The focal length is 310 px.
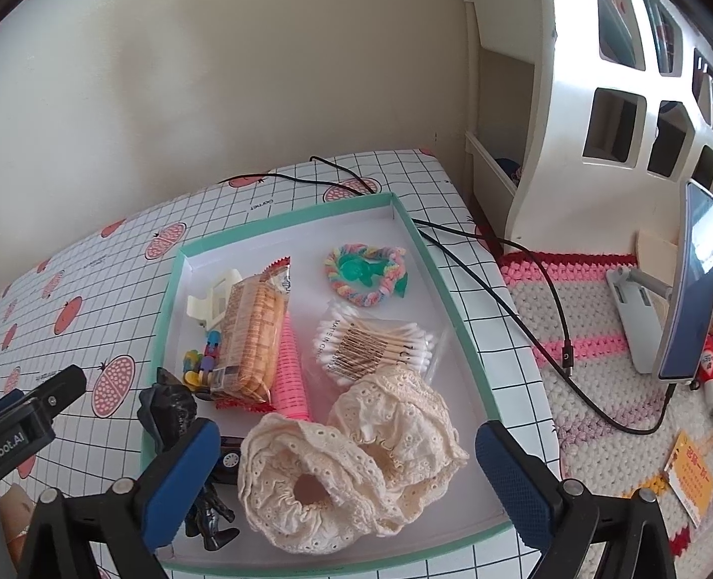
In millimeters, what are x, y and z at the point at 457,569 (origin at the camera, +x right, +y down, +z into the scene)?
(63, 161, 117)

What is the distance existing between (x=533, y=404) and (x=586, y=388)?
0.191 ft

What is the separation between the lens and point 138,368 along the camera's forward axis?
0.773 feet

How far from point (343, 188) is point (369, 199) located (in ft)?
0.278

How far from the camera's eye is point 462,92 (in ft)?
1.336

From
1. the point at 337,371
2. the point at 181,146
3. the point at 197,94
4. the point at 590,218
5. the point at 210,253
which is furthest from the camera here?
the point at 181,146

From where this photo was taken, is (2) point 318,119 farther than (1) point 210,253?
Yes

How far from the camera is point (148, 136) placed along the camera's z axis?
411mm

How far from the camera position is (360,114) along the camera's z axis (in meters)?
0.447

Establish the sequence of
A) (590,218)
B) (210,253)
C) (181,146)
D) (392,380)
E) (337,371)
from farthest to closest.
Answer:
(181,146) > (210,253) > (590,218) > (337,371) > (392,380)

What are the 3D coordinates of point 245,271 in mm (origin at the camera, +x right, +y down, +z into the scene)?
(-108, -19, 288)

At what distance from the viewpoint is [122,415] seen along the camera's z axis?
0.203 metres

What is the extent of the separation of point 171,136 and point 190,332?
0.400m

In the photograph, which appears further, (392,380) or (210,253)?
(210,253)

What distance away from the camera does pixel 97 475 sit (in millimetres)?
163

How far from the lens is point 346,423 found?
0.140 meters

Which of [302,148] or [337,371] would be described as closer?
[337,371]

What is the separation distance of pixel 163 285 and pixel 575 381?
1.364ft

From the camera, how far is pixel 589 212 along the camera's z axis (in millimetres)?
224

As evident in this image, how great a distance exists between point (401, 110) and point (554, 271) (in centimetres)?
35.3

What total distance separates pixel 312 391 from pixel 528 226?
0.227 metres

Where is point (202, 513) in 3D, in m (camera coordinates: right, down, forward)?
(-0.088, 0.124, 0.124)

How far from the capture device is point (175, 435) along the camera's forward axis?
0.127 metres
